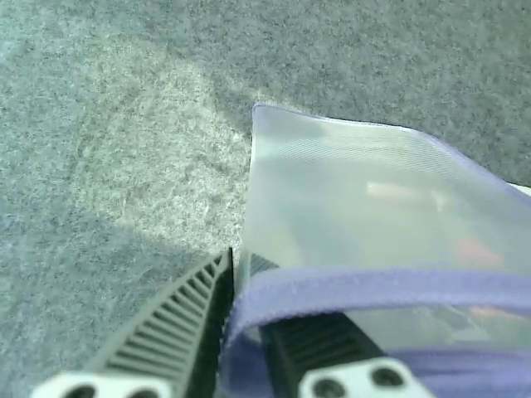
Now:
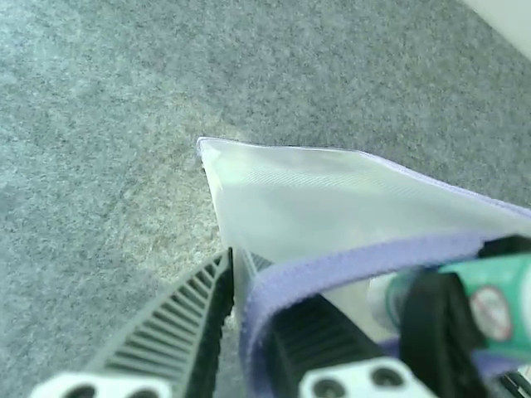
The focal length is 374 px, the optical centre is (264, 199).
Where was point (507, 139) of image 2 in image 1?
[477, 18]
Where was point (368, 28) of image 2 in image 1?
out of view
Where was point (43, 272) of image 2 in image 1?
[16, 248]
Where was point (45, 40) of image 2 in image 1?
out of view
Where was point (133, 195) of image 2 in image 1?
[93, 151]
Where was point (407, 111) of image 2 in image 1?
[366, 8]
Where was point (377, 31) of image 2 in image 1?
out of view
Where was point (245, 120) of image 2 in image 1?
[194, 50]
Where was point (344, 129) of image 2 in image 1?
[303, 40]
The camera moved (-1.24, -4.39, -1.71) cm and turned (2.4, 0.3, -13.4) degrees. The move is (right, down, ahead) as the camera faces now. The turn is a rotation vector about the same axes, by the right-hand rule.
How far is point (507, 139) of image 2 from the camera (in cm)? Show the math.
In image 1: (477, 18)
Lens distortion: small
Corrected for the turn = (477, 18) rotated by (-2.4, -0.3, 13.4) degrees = (505, 90)
Disparity in y = 90 - 139 = -49 px
Pixels from centre = 90 - 199 = -109 px
Depth = (focal length × move down - pixels from centre × move ahead) / disparity = (374 × (-4.39) - (-109) × (-1.71)) / (-49) = (-1641.86 - 186.39) / (-49) = -1828.25 / (-49) = 37.3 cm
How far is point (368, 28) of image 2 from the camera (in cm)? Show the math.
In image 1: out of view, so can't triangulate
Depth ≈ 34.0 cm
